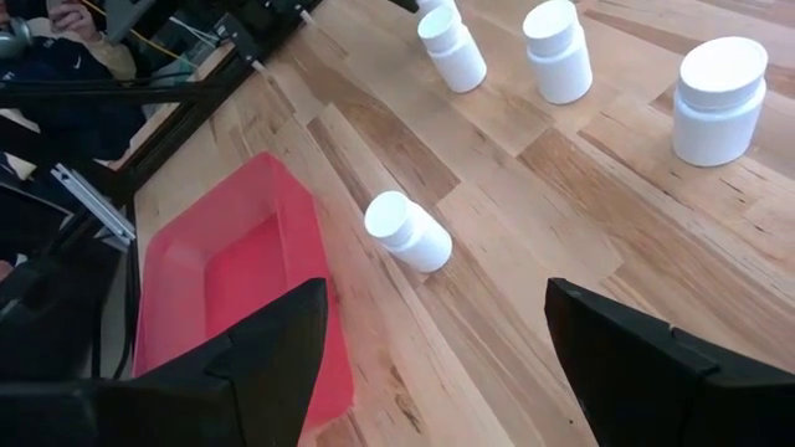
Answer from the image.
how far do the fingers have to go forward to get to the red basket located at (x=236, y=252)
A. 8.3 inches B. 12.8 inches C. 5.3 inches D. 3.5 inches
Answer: B.
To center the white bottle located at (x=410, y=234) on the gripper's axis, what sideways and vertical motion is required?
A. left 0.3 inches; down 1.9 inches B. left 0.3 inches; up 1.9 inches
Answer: A.
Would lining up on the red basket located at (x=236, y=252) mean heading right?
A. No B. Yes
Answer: A.
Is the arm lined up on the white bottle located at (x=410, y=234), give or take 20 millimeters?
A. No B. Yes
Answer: A.
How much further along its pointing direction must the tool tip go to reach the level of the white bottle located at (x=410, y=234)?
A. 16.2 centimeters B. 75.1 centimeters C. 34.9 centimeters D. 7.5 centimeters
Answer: A.
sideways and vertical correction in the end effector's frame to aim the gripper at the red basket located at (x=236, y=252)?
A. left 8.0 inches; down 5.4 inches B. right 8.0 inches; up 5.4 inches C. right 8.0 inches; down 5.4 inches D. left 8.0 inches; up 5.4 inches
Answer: A.
